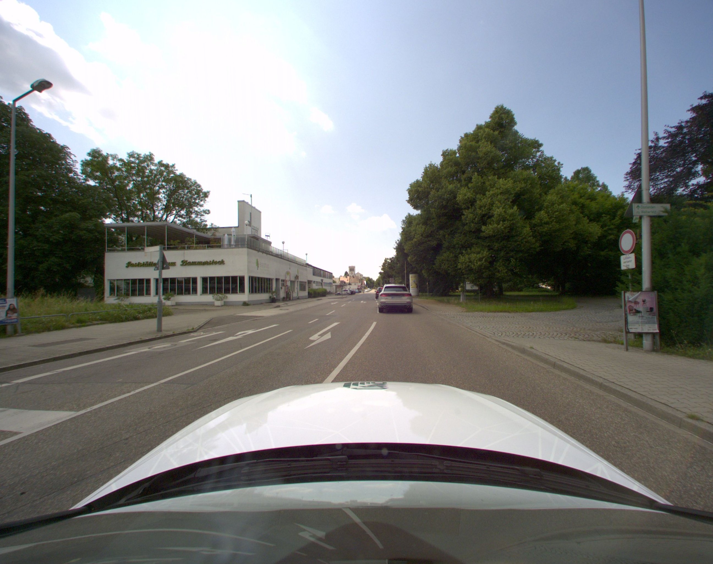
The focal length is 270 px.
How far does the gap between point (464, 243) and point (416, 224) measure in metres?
5.01

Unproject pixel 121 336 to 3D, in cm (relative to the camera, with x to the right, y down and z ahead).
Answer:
(-818, 190, 911)

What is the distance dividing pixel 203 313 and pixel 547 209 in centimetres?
2372

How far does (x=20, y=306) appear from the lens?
9434 mm

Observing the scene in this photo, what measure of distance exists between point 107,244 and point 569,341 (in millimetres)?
34437

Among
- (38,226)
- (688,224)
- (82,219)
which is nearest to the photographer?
(688,224)

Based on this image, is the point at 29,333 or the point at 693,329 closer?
the point at 693,329

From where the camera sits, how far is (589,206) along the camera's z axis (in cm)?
2552

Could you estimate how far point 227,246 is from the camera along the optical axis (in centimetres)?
2315

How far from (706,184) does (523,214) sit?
331 inches

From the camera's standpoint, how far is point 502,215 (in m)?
17.7

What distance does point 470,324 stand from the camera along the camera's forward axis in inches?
399

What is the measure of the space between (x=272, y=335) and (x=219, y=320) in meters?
6.92

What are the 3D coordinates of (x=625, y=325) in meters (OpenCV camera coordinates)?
(5.63, 0.94, 5.69)

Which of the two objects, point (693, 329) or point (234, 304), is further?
point (234, 304)

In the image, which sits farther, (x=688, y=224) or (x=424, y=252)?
(x=424, y=252)

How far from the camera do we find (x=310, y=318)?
45.6ft

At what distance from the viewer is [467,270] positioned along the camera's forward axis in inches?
781

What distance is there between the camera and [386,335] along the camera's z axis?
811 centimetres

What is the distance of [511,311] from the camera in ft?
49.9

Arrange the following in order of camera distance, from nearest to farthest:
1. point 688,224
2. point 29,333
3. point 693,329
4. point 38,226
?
1. point 693,329
2. point 688,224
3. point 29,333
4. point 38,226

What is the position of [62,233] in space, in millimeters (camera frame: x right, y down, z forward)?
(-24948, -3892, 22217)

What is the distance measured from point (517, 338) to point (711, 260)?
3.82m
